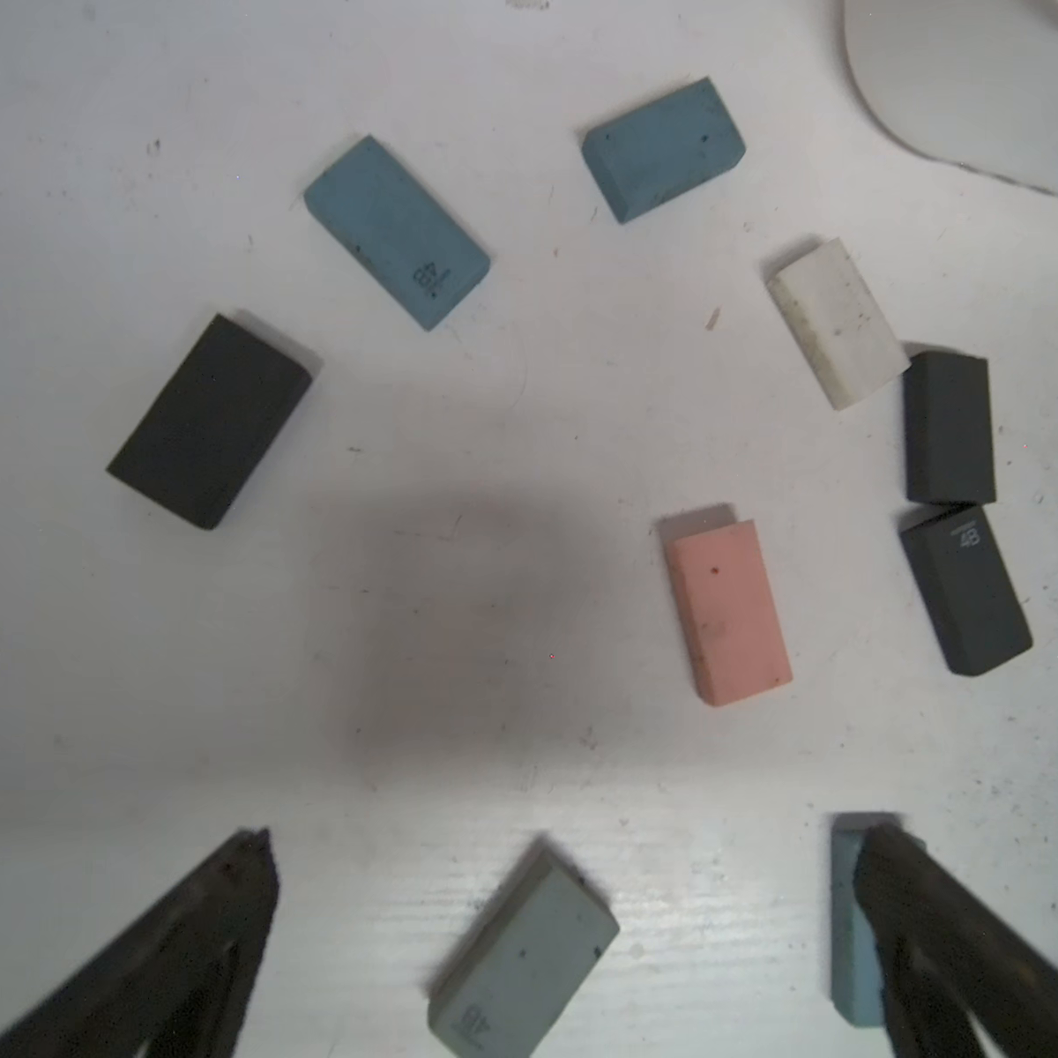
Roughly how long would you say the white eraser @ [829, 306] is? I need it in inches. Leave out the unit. 1.7
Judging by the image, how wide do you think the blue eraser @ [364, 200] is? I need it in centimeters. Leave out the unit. 2.6
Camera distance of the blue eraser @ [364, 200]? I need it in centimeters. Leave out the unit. 15.6
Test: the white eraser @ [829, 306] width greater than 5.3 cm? nope
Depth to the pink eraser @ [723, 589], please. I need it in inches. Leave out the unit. 6.4
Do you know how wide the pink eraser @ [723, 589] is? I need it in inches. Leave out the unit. 1.0
